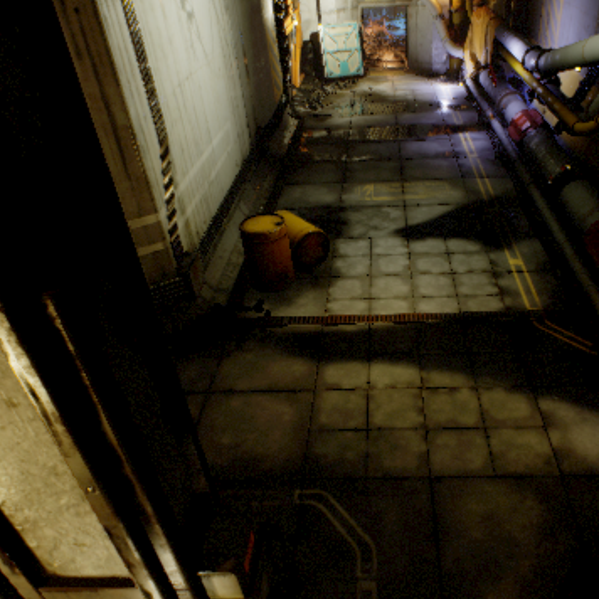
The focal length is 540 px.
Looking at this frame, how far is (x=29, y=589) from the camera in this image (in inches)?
89.2

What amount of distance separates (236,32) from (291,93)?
7.15 metres

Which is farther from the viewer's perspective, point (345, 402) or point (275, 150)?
point (275, 150)

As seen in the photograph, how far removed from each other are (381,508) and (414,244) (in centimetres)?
609

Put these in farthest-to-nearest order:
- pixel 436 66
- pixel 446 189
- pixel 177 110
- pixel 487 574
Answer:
1. pixel 436 66
2. pixel 446 189
3. pixel 177 110
4. pixel 487 574

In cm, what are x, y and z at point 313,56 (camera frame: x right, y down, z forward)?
(75, -1019, 2315)

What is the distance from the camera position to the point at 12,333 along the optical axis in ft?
4.86

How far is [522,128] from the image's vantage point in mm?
13780

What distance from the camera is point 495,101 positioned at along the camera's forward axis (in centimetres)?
1696

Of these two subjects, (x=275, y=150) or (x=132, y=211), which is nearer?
(x=132, y=211)

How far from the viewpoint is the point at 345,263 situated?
33.9 ft

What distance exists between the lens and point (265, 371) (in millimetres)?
8010

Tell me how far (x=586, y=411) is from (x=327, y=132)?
42.3 ft

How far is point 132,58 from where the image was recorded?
7379 mm

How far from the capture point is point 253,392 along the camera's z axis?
7652 millimetres

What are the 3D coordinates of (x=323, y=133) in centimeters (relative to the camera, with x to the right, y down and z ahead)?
(87, -516, 1707)

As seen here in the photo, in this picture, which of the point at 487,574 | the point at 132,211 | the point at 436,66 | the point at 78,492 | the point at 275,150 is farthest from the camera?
the point at 436,66

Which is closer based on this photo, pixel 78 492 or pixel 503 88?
pixel 78 492

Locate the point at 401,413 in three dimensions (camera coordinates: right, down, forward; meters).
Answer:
(1.37, 1.51, 6.95)

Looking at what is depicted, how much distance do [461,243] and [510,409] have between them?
458 cm

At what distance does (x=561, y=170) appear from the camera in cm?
1117

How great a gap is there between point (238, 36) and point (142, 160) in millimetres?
6512

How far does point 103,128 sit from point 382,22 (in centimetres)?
3155
